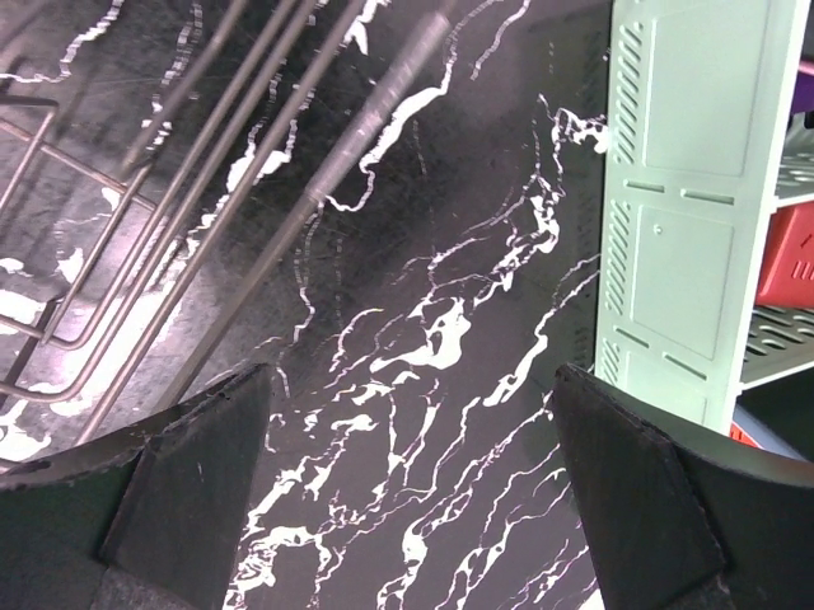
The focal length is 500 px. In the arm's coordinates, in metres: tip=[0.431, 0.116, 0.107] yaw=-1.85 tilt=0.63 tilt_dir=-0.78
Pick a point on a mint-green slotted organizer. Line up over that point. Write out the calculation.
Mint-green slotted organizer: pixel (702, 69)
Spot straight below the gripper: (342, 290)
Gap right in the picture ≈ 0.136 m
Gap up in the picture ≈ 0.093 m
Picture right, in the arm's axes = (cos(yaw), sin(yaw)) = (cos(-1.85), sin(-1.85)) = (-0.276, -0.961)
Picture up, in the arm's axes = (-sin(yaw), cos(yaw)) = (0.961, -0.276)
Move = gap right × picture right + gap up × picture up = 0.136 × (-0.276, -0.961) + 0.093 × (0.961, -0.276) = (0.052, -0.156) m
New position = tip + move = (0.431, 0.116) + (0.052, -0.156) = (0.483, -0.040) m
Distance to move = √(0.052² + (-0.156)²) = 0.164 m
Already lined up (within 0.02 m)? 0.164 ≥ 0.02, so no
